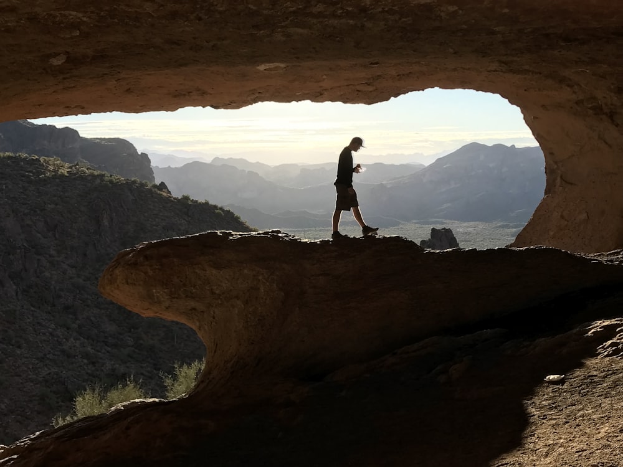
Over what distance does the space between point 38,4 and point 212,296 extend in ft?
11.9

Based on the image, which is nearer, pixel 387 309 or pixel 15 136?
pixel 387 309

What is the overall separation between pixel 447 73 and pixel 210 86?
3474 millimetres

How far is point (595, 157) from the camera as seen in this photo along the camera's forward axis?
36.7ft

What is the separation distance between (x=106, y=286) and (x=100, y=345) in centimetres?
2082

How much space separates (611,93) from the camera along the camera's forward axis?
360 inches

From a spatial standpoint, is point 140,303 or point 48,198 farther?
point 48,198

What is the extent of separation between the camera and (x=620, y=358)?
469 cm

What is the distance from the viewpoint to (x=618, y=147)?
410 inches

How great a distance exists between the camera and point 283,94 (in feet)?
30.3

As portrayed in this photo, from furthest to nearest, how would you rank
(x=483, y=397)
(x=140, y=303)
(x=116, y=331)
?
(x=116, y=331), (x=140, y=303), (x=483, y=397)

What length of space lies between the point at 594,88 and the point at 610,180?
8.29 ft

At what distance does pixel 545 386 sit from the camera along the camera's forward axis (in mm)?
4625

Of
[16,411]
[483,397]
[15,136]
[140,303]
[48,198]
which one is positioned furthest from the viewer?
[15,136]

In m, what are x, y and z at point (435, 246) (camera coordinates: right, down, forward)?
(6.49, 0.67, 32.03)

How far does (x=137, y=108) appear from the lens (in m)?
8.93

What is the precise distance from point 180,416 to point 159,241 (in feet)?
9.47

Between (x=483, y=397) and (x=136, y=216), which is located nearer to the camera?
(x=483, y=397)

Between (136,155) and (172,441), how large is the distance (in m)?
61.6

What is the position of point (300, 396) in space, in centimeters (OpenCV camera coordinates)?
(-10, 143, 535)

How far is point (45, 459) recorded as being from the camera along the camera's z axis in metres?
5.80

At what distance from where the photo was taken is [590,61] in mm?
8328

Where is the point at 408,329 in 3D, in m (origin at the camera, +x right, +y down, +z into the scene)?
(1.04, 1.02, 6.49)
